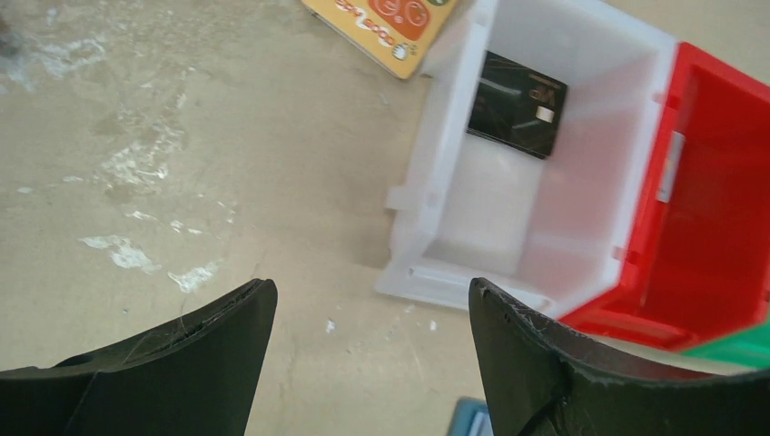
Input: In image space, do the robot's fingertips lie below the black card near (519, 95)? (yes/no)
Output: yes
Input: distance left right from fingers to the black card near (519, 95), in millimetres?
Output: 97 millimetres to the right
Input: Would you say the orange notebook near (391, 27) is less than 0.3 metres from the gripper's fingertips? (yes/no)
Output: yes
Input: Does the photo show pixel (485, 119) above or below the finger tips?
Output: above
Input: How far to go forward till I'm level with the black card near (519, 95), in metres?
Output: approx. 0.164 metres
